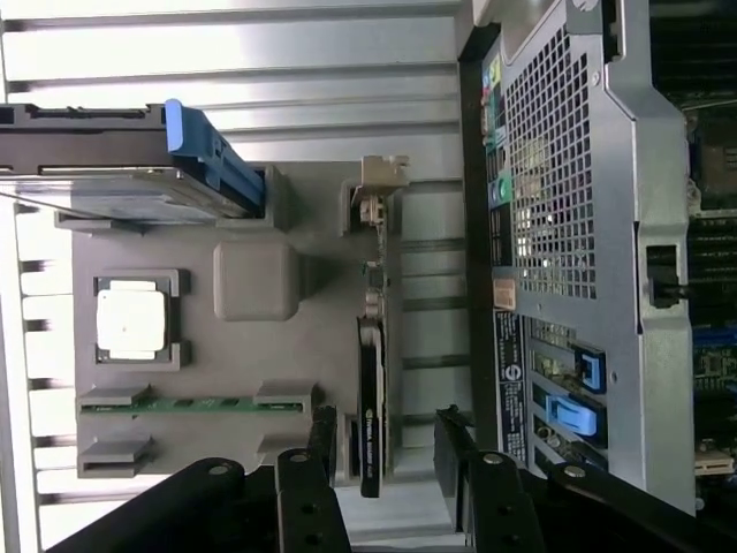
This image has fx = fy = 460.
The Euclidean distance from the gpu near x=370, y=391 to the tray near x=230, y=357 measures 119 millimeters.
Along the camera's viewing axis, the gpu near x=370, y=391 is 229 millimeters out.
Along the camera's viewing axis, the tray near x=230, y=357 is 303 millimeters out.
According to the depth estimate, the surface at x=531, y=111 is 219 millimeters from the camera.
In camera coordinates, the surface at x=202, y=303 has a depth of 301 millimeters.
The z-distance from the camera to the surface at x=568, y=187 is 186 millimeters.
